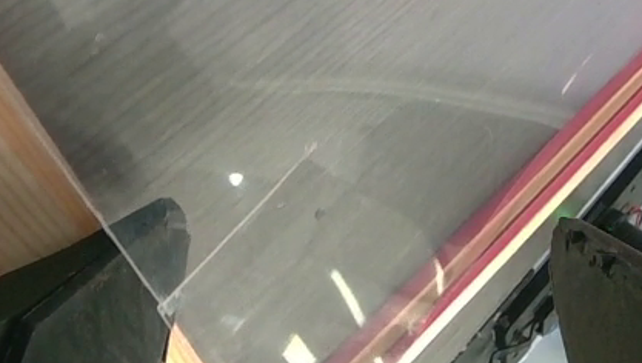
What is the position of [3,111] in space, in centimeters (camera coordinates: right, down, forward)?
(-5.1, -1.2, 11.2)

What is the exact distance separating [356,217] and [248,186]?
0.196 ft

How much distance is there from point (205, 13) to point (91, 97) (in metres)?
0.029

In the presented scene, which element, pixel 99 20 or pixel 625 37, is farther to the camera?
pixel 625 37

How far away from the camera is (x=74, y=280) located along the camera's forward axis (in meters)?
0.103

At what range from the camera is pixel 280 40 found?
16.2cm

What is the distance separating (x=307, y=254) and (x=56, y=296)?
129 mm

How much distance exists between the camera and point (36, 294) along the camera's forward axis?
96 mm

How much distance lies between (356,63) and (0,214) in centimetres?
10.2

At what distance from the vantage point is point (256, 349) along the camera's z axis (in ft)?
0.756

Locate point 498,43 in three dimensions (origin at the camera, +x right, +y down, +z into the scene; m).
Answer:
(0.066, -0.051, 0.239)

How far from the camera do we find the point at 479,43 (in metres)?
0.229

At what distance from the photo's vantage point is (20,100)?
0.119 m

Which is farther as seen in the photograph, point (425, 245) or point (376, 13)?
point (425, 245)

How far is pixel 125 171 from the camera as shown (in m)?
0.150

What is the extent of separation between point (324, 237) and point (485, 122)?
0.088 meters

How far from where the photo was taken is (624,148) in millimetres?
434

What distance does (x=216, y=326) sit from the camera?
0.207 m

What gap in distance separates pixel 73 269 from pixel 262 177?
0.082 m

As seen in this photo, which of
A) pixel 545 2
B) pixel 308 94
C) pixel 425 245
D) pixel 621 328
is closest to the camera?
pixel 621 328

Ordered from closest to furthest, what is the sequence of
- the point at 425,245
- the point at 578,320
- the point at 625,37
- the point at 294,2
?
the point at 578,320, the point at 294,2, the point at 425,245, the point at 625,37

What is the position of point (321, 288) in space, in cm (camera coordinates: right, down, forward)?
(0.1, 3.8, 24.1)

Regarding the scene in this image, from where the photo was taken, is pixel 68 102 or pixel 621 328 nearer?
pixel 621 328
